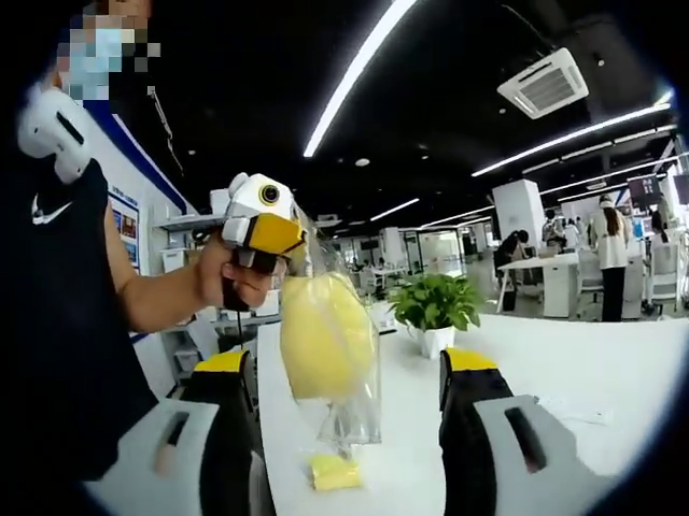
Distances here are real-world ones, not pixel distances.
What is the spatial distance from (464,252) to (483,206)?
1.33 meters

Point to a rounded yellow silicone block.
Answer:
[326,335]

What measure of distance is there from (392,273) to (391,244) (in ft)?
2.56

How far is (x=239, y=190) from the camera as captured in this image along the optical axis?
0.23 m

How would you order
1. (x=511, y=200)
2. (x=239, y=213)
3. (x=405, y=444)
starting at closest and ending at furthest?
(x=239, y=213), (x=405, y=444), (x=511, y=200)

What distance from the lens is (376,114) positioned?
2224 mm

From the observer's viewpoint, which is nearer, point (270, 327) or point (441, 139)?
point (270, 327)

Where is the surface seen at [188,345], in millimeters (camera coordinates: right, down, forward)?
(-1837, 1070, 2033)

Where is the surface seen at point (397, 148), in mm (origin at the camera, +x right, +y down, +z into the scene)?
(766, -1567, 3054)

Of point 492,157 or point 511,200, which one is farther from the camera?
point 511,200

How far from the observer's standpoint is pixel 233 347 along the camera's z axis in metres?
1.32

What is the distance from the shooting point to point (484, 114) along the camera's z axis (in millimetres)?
2035

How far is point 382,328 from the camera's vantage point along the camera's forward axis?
3.986 ft

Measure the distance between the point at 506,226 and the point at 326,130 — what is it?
4.56m

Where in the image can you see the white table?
(560,366)

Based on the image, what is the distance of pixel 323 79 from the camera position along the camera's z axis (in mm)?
1598

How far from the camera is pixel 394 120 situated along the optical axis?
92.63 inches

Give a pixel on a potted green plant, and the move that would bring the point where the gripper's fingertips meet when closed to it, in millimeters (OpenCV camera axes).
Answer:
[434, 304], offset (272, 106, 550)

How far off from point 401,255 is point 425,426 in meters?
5.73

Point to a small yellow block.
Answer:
(335, 471)

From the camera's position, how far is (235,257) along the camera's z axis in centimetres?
22.8

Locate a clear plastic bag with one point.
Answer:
[342, 403]
